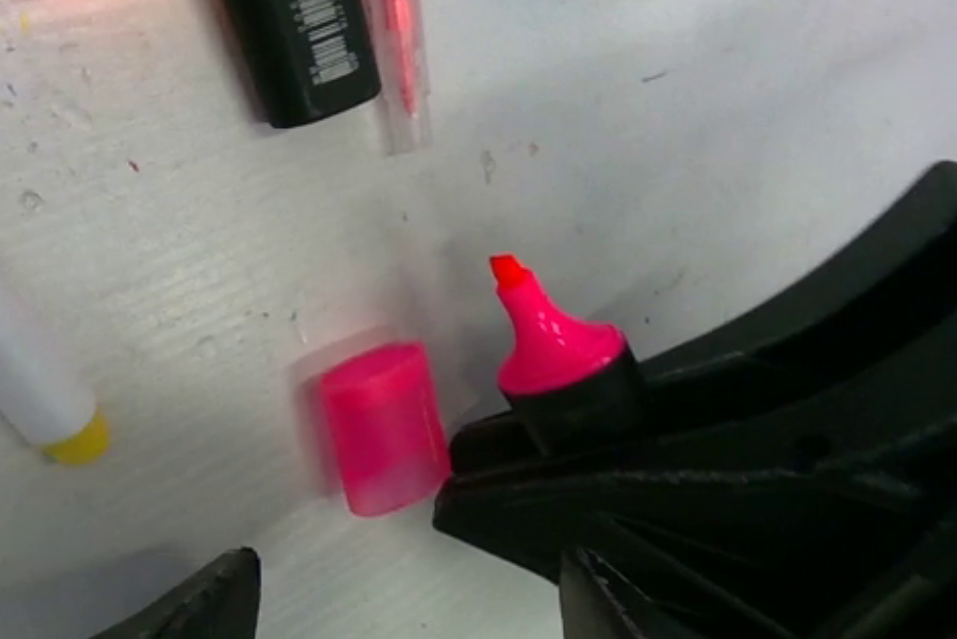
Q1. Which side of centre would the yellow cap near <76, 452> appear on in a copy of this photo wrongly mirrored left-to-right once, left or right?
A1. Right.

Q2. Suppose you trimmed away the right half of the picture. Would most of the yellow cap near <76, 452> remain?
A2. Yes.

